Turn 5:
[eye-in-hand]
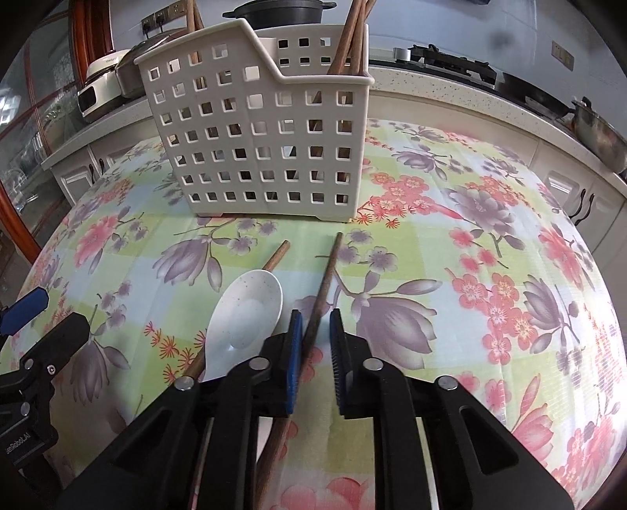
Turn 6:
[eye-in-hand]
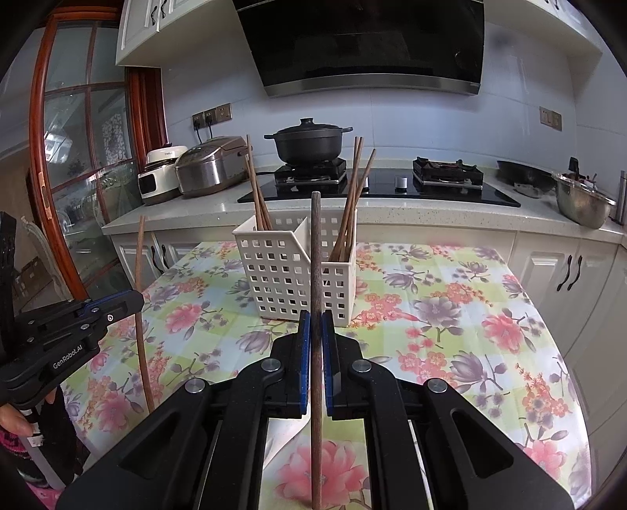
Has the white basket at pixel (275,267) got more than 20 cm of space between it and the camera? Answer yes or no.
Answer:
yes
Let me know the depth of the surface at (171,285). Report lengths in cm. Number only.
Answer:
47.7
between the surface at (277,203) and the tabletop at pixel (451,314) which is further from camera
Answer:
surface at (277,203)
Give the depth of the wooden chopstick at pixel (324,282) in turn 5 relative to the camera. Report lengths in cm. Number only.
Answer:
15.0
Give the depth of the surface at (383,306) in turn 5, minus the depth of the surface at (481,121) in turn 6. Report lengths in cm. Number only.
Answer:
-62.0
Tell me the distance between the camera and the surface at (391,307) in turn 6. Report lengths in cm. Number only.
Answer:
35.9
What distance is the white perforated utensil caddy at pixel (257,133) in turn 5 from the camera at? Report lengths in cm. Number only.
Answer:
13.3
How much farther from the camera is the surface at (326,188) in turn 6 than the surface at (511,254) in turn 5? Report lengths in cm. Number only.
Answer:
51.2
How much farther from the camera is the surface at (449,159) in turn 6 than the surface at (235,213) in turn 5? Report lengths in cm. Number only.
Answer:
70.1
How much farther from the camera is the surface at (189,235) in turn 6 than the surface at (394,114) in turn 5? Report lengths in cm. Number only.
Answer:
34.9
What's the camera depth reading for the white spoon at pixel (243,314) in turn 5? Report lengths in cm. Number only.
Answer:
11.8
